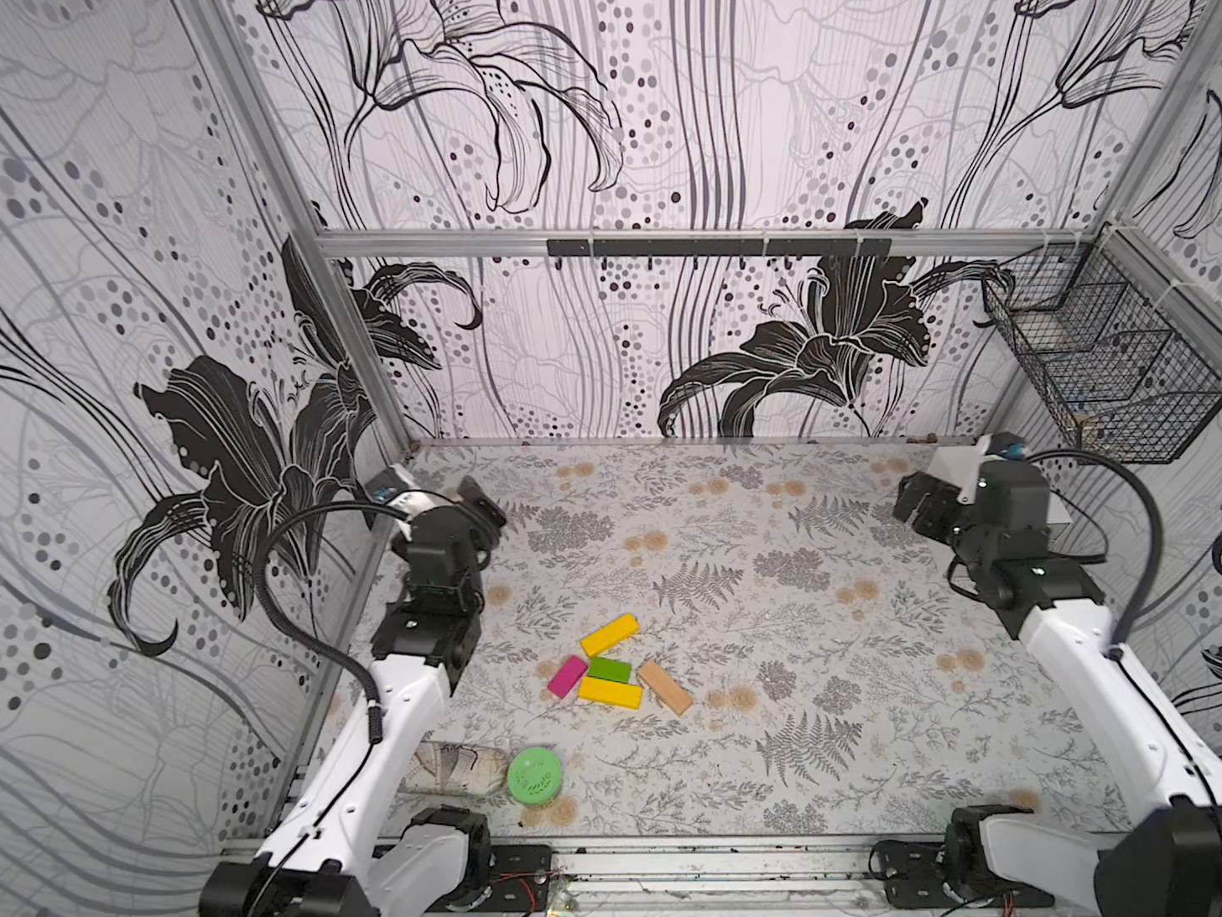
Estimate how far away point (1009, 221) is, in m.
0.94
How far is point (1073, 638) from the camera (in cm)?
51.1
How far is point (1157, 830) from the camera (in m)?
0.40
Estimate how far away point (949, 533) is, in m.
0.70
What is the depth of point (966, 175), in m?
0.89
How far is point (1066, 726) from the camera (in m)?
0.87
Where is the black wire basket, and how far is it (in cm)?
(1115, 353), 90.8 cm
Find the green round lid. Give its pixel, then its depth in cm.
(534, 775), 79.1 cm
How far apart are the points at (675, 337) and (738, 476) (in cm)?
28.7
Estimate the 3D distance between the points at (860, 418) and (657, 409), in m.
0.41
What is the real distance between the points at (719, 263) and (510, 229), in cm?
33.1
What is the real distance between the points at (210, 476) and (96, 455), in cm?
15.5
